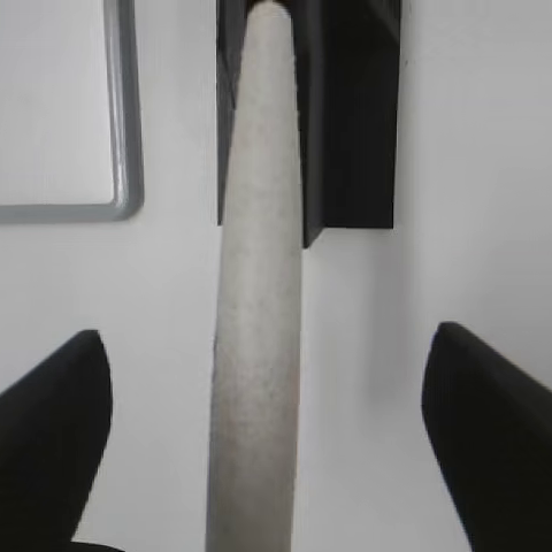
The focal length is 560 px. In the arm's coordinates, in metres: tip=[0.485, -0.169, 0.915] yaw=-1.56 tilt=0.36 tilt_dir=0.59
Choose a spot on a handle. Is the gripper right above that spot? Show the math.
Handle: at (254, 288)
Spot straight below the gripper: (269, 373)
Offset right in the image ≈ -0.001 m
Offset up in the image ≈ 0.021 m
Image right, in the arm's axes = (cos(yaw), sin(yaw)) = (cos(-1.56), sin(-1.56)) = (0.011, -1.000)
Image up, in the arm's axes = (-sin(yaw), cos(yaw)) = (1.000, 0.011)
Move = offset right × image right + offset up × image up = -0.001 × (0.011, -1.000) + 0.021 × (1.000, 0.011) = (0.021, 0.001) m
New position = tip + move = (0.485, -0.169) + (0.021, 0.001) = (0.506, -0.168) m
Distance to move = √(0.021² + 0.001²) = 0.021 m
Lined up (within 0.02 m)? 0.021 ≥ 0.02, so no
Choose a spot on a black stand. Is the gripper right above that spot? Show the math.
Black stand: at (349, 114)
Spot straight below the gripper: (269, 373)
Offset right in the image ≈ 0.011 m
Offset up in the image ≈ 0.069 m
Image right, in the arm's axes = (cos(yaw), sin(yaw)) = (cos(-1.56), sin(-1.56)) = (0.011, -1.000)
Image up, in the arm's axes = (-sin(yaw), cos(yaw)) = (1.000, 0.011)
Move = offset right × image right + offset up × image up = 0.011 × (0.011, -1.000) + 0.069 × (1.000, 0.011) = (0.069, -0.010) m
New position = tip + move = (0.485, -0.169) + (0.069, -0.010) = (0.554, -0.179) m
Distance to move = √(0.069² + (-0.010)²) = 0.070 m
Lined up (within 0.02 m)? 0.070 ≥ 0.02, so no
